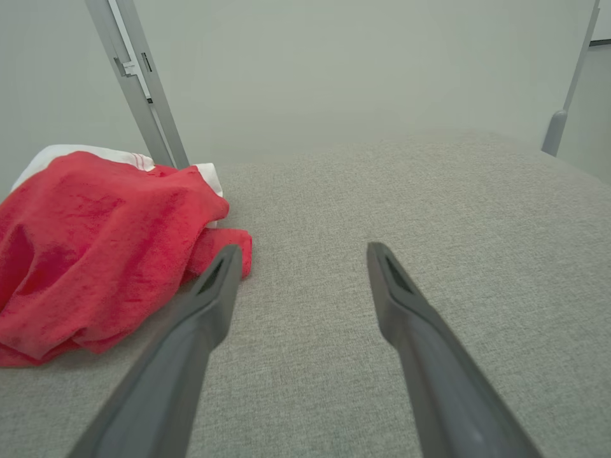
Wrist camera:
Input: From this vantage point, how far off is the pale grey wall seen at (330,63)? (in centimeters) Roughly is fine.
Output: 65
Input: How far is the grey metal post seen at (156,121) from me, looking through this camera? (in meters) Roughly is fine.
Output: 0.66
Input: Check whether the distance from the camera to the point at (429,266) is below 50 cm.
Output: yes
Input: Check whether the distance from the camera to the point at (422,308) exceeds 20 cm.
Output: no
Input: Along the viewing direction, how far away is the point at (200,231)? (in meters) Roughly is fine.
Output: 0.21
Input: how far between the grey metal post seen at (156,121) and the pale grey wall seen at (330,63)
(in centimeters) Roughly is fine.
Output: 39
